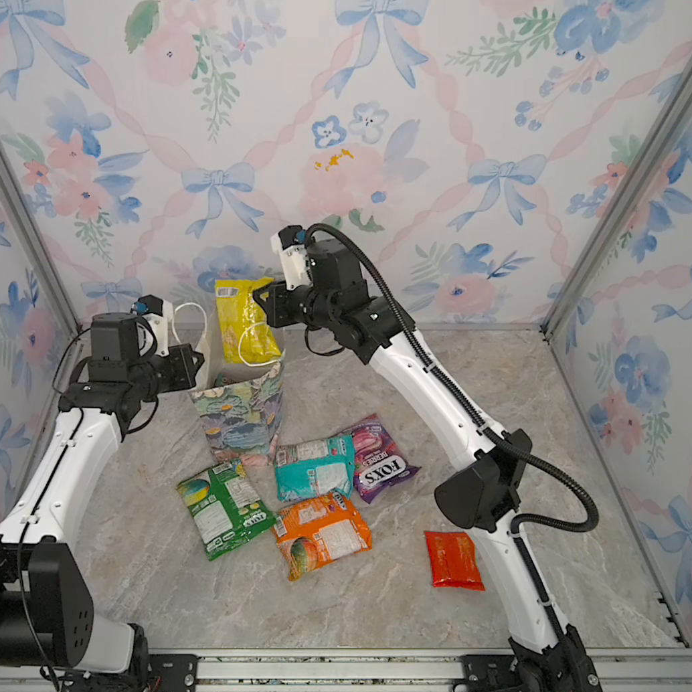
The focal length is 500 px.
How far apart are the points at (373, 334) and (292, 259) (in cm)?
20.9
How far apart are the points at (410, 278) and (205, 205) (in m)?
0.49
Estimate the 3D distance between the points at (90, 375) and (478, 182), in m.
0.82
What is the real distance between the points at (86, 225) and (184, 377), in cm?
52.4
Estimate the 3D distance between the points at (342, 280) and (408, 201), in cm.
47.5
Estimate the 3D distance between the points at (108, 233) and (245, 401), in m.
0.53
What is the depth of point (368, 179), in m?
0.99
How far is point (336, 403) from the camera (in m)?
1.09
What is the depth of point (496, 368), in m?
1.16
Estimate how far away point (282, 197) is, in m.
1.01
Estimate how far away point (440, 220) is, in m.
1.05
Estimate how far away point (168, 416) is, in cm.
106.6
